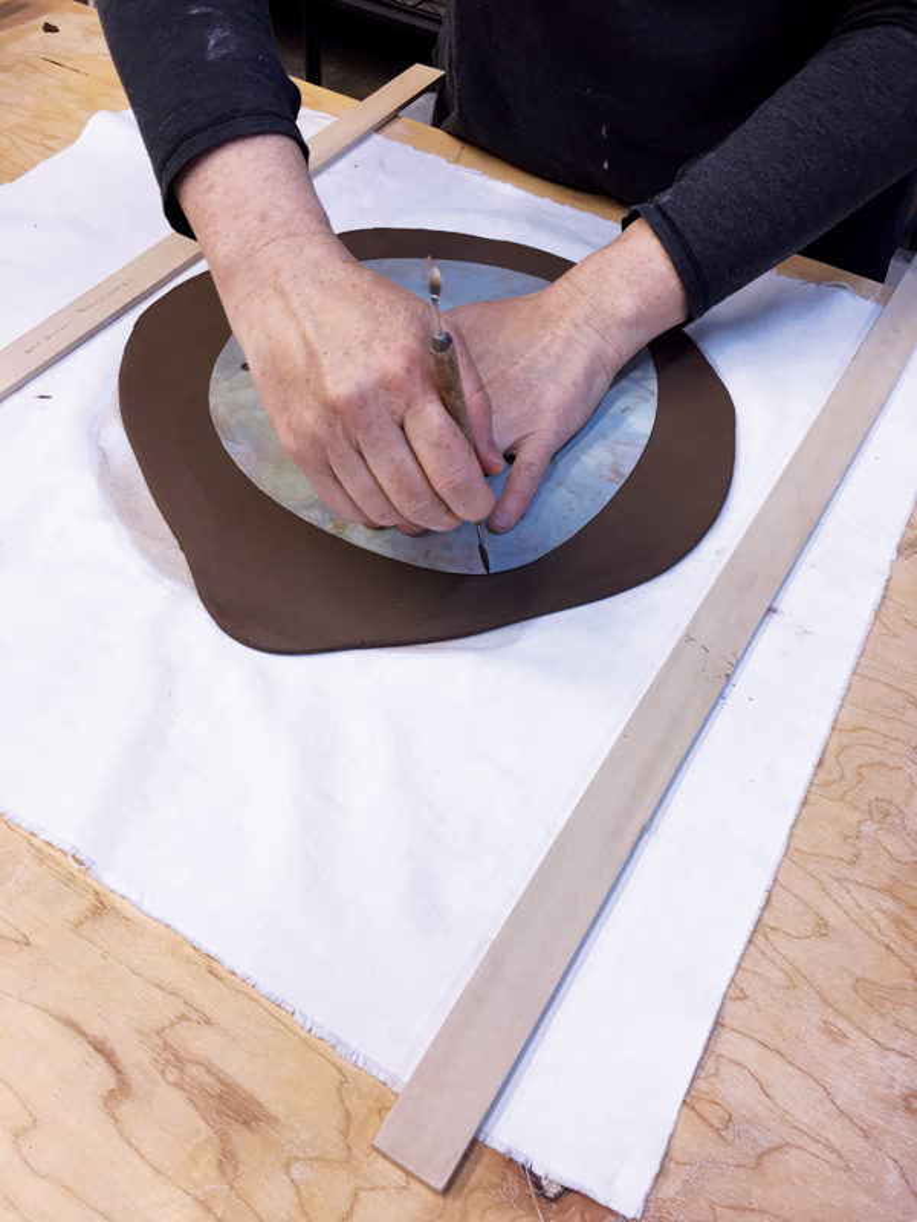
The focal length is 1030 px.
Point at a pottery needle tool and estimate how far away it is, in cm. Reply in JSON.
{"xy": [451, 381], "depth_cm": 55.2}
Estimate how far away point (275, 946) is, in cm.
54.0
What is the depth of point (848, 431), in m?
0.746
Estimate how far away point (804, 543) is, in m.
0.691
